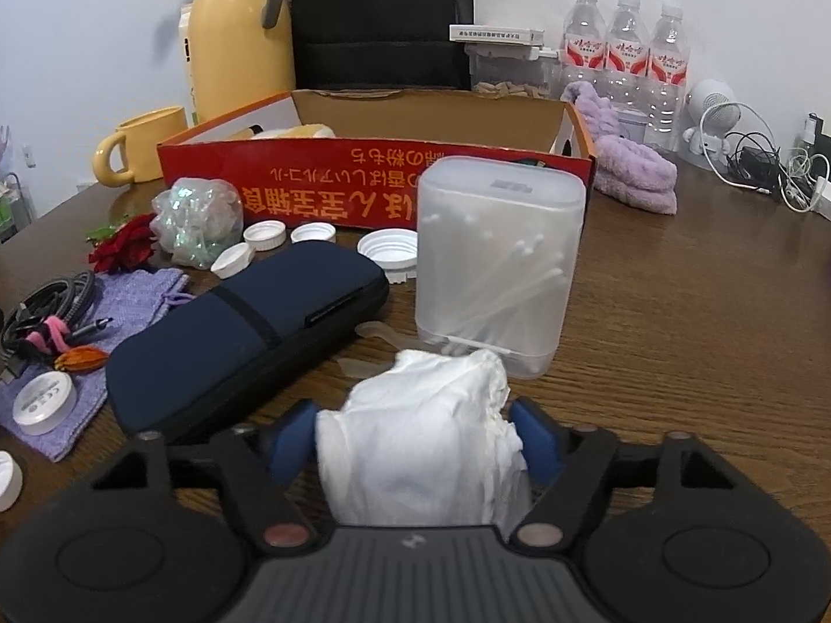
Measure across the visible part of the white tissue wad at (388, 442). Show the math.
Actual size ≈ 5.7 cm
Edge pixels: (315, 442), (523, 442)
Size in pixels = 523 − 315 = 208 px
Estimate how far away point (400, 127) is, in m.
0.458
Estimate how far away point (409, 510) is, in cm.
9.9
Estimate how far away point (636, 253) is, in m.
0.278
